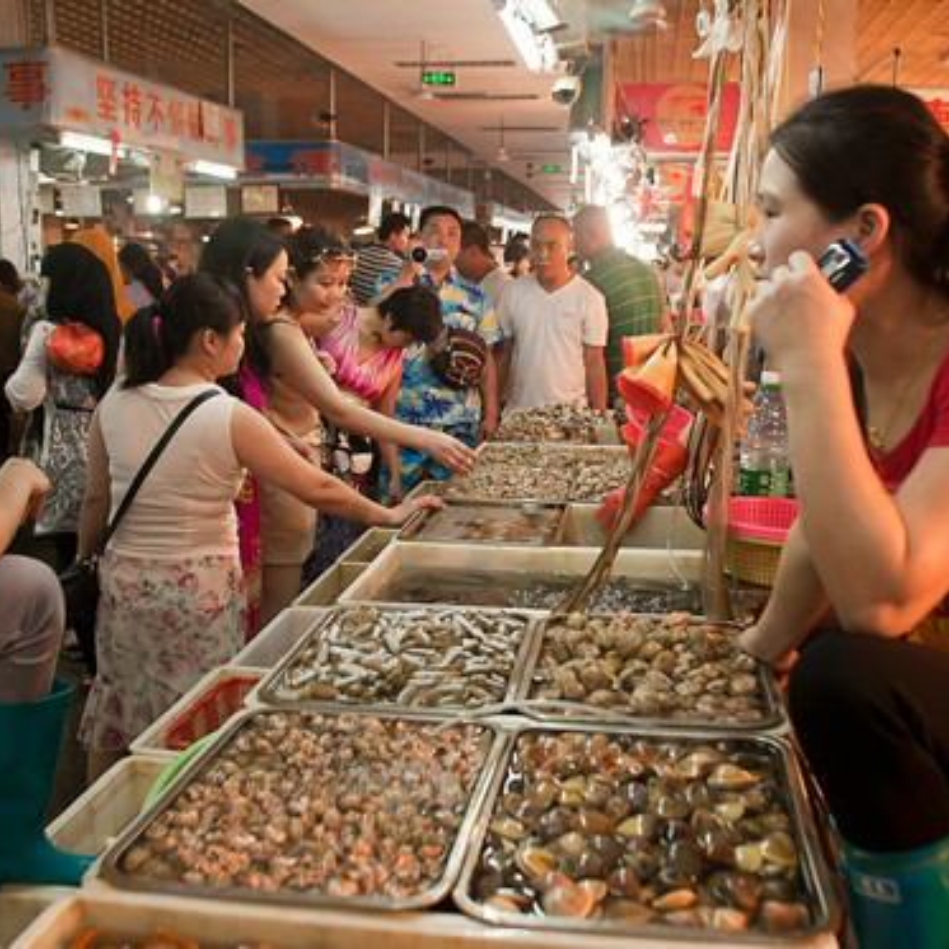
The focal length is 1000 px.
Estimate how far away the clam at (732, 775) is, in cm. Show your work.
Endpoints: (706, 778), (759, 780)
True size: about 7.6 cm
Size in pixels = sqrt((759 - 706)^2 + (780 - 778)^2) = 53 px
Depth = focal length * true size / size in pixels = 1000 * 7.6 / 53 = 143.4 cm
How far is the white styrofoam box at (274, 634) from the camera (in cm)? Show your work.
Endpoints: (227, 665), (330, 609)
True size: about 28.1 cm
Size in pixels = sqrt((330 - 227)^2 + (665 - 609)^2) = 117 px
Depth = focal length * true size / size in pixels = 1000 * 28.1 / 117 = 240.2 cm
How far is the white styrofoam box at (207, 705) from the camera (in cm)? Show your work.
Endpoints: (130, 751), (267, 672)
True size: about 32.7 cm
Size in pixels = sqrt((267 - 130)^2 + (751 - 672)^2) = 158 px
Depth = focal length * true size / size in pixels = 1000 * 32.7 / 158 = 207.0 cm
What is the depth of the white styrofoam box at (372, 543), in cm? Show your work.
Endpoints: (341, 557), (397, 535)
True size: about 18.9 cm
Size in pixels = sqrt((397 - 341)^2 + (557 - 535)^2) = 60 px
Depth = focal length * true size / size in pixels = 1000 * 18.9 / 60 = 315.0 cm
